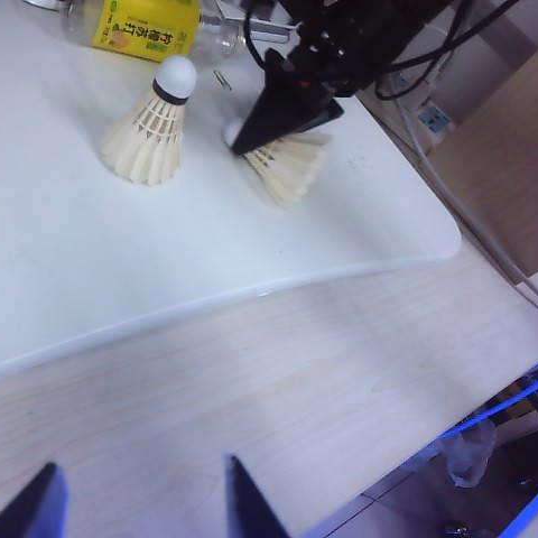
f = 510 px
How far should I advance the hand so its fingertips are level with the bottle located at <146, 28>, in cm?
about 41.0 centimeters
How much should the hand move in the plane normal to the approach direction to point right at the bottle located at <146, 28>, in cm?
left by 3.5 centimeters / up by 4.9 centimeters
